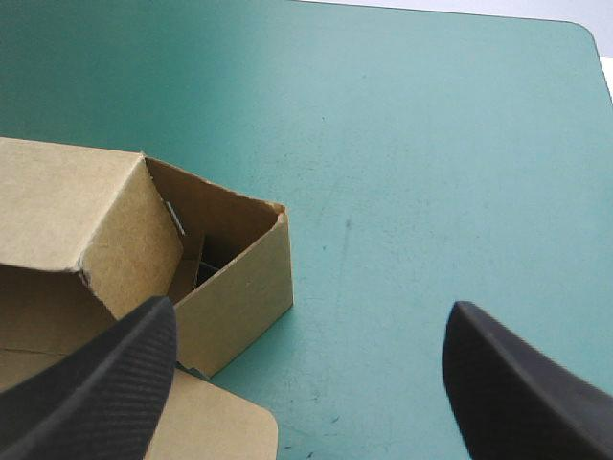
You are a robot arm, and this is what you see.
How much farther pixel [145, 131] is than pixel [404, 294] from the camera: 9cm.
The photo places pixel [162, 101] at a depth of 57cm.
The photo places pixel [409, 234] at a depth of 49cm.
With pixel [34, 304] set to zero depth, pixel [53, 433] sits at -37cm.
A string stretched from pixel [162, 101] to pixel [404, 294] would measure 36cm.
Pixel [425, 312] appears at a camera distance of 45cm.
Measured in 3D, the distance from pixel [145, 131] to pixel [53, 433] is 52cm.
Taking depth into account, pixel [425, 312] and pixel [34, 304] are 36cm apart.
